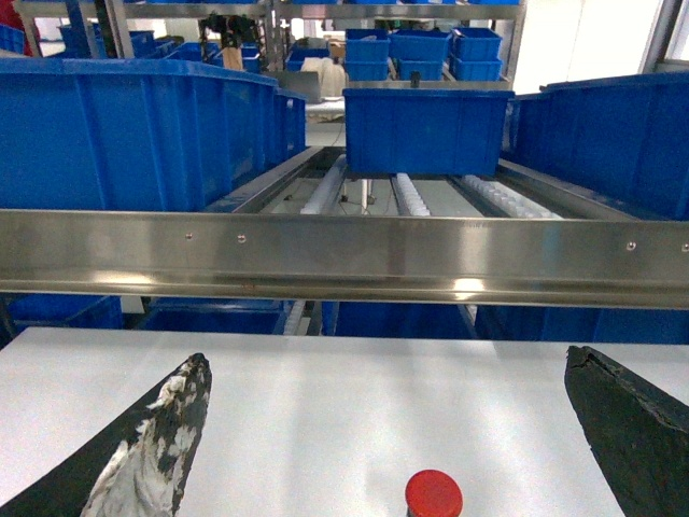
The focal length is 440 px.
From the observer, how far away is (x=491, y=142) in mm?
916

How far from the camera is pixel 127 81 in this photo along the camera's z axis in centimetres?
42.2

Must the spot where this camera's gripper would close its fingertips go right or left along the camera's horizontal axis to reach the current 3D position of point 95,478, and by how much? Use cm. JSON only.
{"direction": "left", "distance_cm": 4.7}

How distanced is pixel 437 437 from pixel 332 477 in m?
0.111

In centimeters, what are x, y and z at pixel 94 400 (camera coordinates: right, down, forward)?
(-28.2, 14.3, 47.1)

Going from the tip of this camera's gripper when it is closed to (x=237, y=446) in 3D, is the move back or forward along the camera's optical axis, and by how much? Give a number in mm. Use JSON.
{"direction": "forward", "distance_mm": 320}

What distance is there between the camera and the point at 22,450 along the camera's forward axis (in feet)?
1.365

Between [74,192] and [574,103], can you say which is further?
[574,103]

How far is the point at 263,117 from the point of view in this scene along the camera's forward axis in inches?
31.18

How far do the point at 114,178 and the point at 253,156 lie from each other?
30.0cm

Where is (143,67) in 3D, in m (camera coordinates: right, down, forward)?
(-0.200, -0.192, 0.411)

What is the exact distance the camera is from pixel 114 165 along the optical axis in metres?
0.459

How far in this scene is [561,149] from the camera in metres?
0.808

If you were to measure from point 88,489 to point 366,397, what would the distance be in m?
0.430

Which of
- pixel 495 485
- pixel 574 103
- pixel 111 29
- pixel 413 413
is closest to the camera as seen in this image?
pixel 495 485

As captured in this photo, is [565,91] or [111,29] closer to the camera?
[565,91]

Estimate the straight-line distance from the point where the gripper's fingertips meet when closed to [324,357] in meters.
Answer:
0.442

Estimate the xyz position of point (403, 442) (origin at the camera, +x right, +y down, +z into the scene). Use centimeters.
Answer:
(4.8, 16.9, 42.3)

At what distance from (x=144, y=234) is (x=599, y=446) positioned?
18.64 inches

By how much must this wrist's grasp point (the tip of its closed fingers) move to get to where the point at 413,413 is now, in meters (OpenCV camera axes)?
(0.054, 0.129, 0.356)

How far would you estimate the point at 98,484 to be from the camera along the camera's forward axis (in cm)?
6.3

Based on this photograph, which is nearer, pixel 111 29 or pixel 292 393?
pixel 292 393

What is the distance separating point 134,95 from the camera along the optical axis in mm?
427

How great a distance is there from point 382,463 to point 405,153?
679 millimetres

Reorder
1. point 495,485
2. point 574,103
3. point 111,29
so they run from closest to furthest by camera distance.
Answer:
point 495,485
point 574,103
point 111,29

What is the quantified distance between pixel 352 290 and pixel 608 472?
15.98 inches

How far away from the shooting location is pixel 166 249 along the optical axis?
475 millimetres
